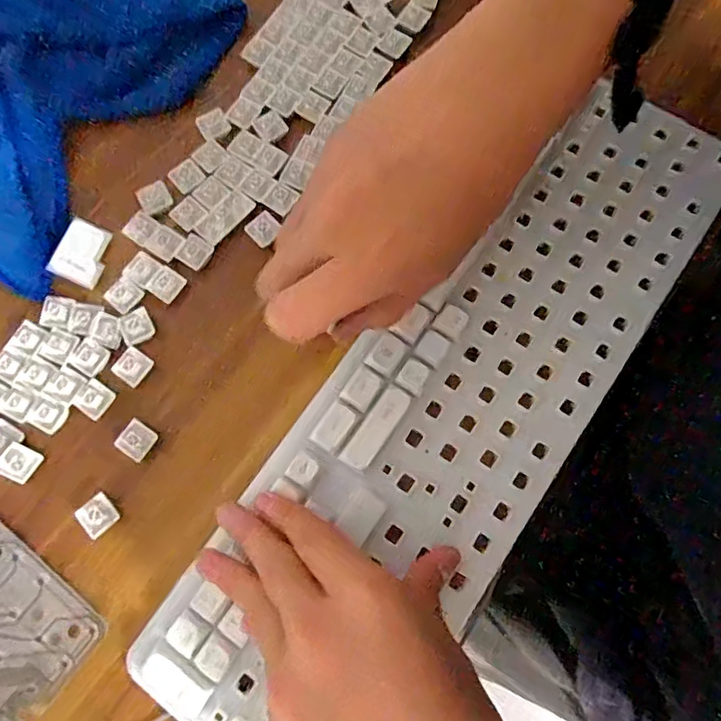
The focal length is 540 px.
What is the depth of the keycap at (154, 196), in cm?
32.4
